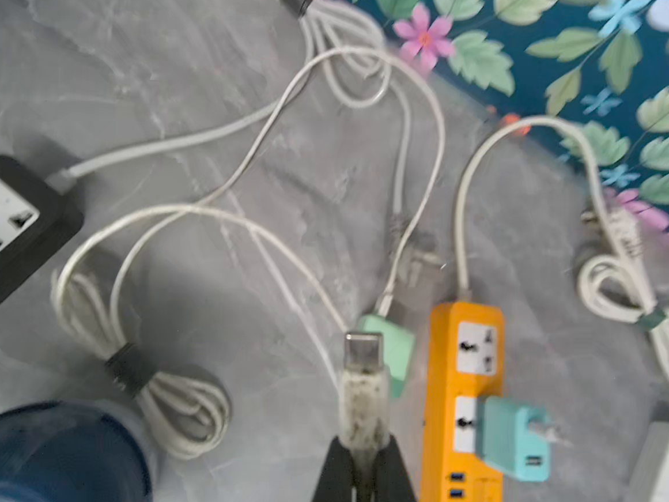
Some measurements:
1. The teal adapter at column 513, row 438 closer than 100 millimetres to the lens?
No.
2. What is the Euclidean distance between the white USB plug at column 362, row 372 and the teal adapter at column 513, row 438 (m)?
0.221 metres.
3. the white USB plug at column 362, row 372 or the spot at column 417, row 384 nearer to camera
The white USB plug at column 362, row 372.
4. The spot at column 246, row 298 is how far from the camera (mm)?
282 millimetres.
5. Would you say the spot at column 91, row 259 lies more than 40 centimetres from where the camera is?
No.
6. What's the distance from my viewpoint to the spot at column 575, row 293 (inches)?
14.7 inches.
